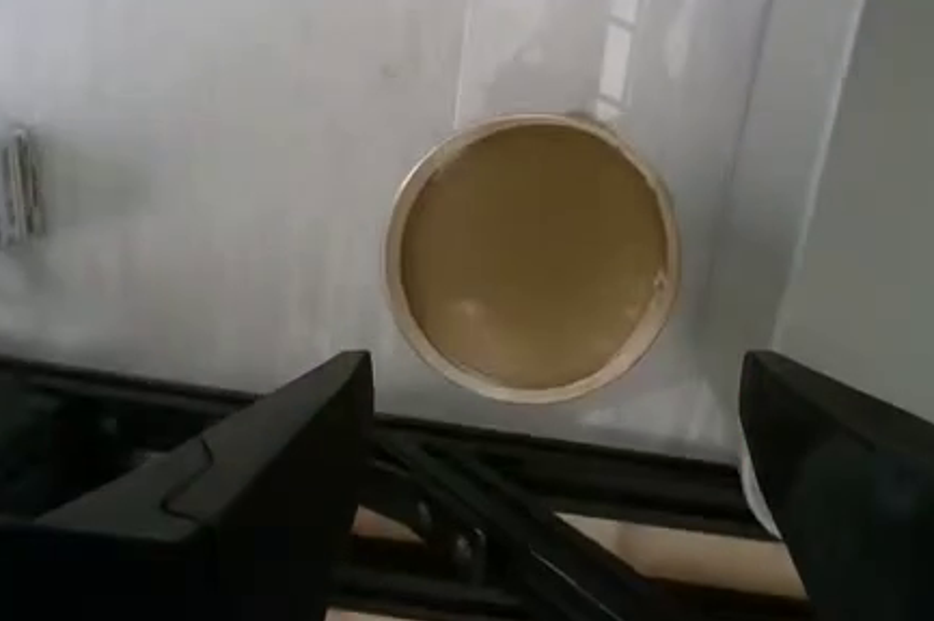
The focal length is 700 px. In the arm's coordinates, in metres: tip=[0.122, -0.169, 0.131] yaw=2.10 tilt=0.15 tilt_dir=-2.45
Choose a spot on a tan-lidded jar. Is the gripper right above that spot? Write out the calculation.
Tan-lidded jar: at (531, 236)
Spot straight below the gripper: (553, 318)
Offset right in the image: about -0.005 m
Offset up in the image: about 0.018 m
Image right, in the arm's axes = (cos(yaw), sin(yaw)) = (cos(2.10), sin(2.10)) = (-0.505, 0.863)
Image up, in the arm's axes = (-sin(yaw), cos(yaw)) = (-0.863, -0.505)
Move = offset right * image right + offset up * image up = -0.005 * (-0.505, 0.863) + 0.018 * (-0.863, -0.505) = (-0.013, -0.013) m
Goal = tip + move = (0.122, -0.169) + (-0.013, -0.013) = (0.109, -0.182) m
Distance to move = sqrt((-0.013)^2 + (-0.013)^2) = 0.018 m
Lined up (within 0.02 m)? 0.018 < 0.02, so yes
